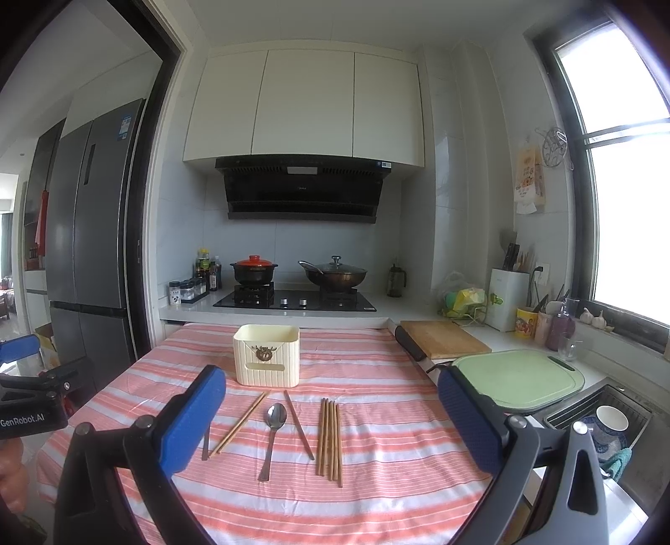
Q1. Which one is closer up, the cream holder box at (267,355) or the wooden board at (444,338)?
1) the wooden board
2) the cream holder box
A1. 2) the cream holder box

Q2. Does the surface at (251,492) sit beyond the 8 inches mark from the camera?
1) Yes
2) No
A2. 1) Yes

Q3. Need to know the nearer one: the surface at (418,368) or the surface at (392,301).
1) the surface at (418,368)
2) the surface at (392,301)
A3. 1) the surface at (418,368)

Q4. depth check: the surface at (175,259) vs the surface at (246,330), which is farther
1) the surface at (246,330)
2) the surface at (175,259)
A4. 2) the surface at (175,259)

